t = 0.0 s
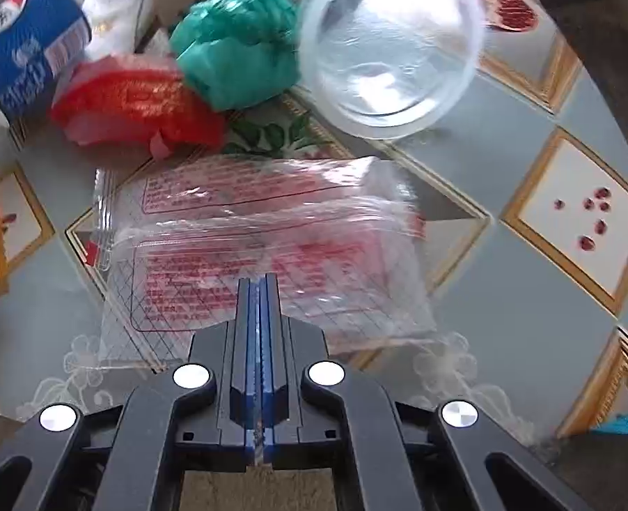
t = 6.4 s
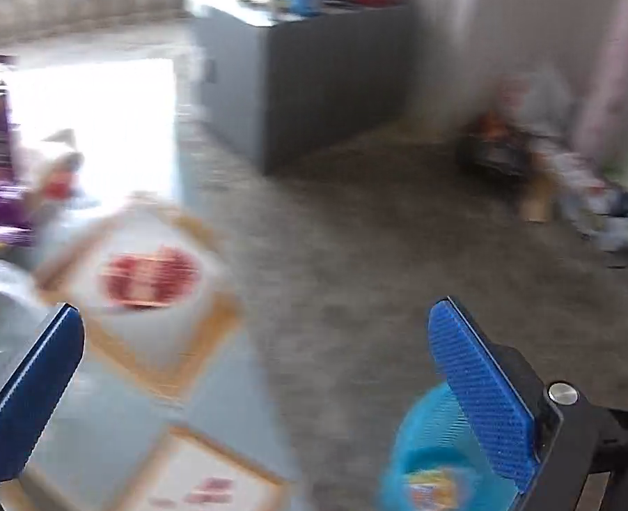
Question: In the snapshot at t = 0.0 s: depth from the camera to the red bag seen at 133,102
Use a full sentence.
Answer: The depth of the red bag seen at 133,102 is 17.5 cm.

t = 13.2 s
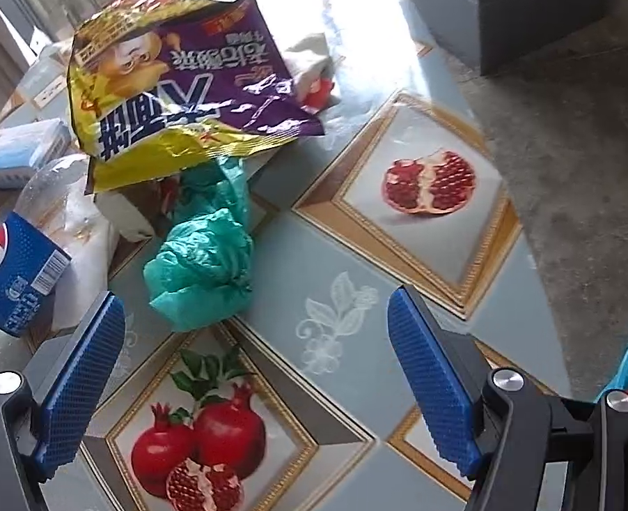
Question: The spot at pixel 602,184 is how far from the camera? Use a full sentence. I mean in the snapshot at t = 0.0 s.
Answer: The spot at pixel 602,184 lies at roughly 17.1 cm from the camera.

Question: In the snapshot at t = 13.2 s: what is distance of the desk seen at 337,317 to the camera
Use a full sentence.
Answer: From the lens, the desk seen at 337,317 is about 24.0 cm away.

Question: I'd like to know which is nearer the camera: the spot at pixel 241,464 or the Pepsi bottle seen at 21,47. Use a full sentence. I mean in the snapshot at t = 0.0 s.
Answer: Looking at the spot at pixel 241,464 and the Pepsi bottle seen at 21,47, what sits nearer the lens is the spot at pixel 241,464.

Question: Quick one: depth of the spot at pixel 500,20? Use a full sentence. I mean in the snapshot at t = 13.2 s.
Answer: The distance from the camera to the spot at pixel 500,20 is 84.2 cm.

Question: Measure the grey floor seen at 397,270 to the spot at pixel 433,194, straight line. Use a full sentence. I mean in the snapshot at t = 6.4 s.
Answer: The estimated distance from the spot at pixel 433,194 to the grey floor seen at 397,270 is 30.9 cm.

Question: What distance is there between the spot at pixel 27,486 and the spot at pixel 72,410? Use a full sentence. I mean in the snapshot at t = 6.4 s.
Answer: Going straight from the spot at pixel 27,486 to the spot at pixel 72,410 covers 5.4 cm.

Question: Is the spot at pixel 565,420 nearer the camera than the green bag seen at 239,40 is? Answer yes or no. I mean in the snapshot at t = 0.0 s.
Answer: Yes

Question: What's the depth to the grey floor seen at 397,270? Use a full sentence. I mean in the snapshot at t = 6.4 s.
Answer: The grey floor seen at 397,270 sits 94.2 cm from the camera.

